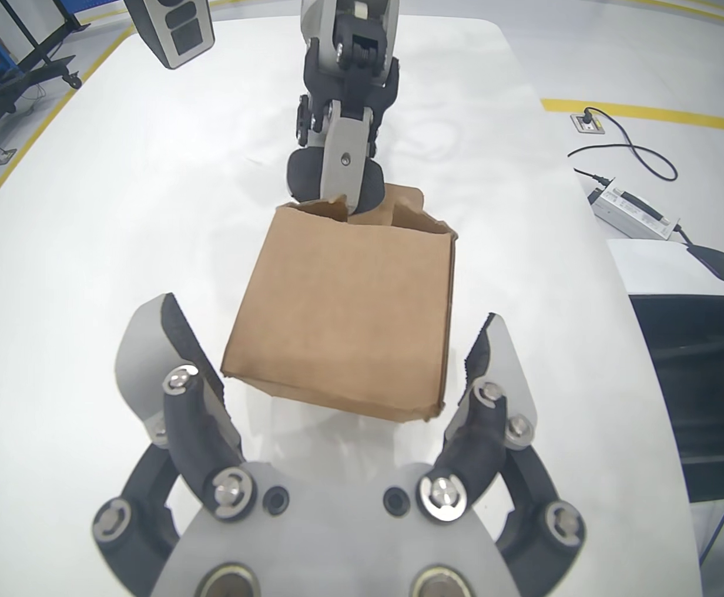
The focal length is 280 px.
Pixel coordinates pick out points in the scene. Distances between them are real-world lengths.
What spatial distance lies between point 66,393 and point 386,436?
21.3cm

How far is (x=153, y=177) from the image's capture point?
0.253 m

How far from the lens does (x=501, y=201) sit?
9.79 inches

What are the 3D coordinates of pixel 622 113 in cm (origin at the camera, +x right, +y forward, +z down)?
(120.0, 127.5, -85.2)

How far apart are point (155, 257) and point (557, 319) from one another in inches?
12.07

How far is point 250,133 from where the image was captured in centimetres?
28.3

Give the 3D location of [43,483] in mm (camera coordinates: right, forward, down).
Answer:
(-193, 137, 113)

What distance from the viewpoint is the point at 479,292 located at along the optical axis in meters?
0.208

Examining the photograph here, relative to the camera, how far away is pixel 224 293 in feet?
0.657

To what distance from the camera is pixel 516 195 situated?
0.253 metres

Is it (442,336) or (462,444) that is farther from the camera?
(442,336)

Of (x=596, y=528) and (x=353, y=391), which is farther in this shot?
(x=596, y=528)

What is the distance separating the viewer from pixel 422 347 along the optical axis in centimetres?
11.3

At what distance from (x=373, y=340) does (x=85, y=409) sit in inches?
7.75

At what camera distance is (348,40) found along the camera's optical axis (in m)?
0.121

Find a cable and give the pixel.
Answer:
[630, 145]

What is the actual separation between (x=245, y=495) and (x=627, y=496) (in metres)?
0.212

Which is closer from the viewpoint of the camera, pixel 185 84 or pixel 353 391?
pixel 353 391
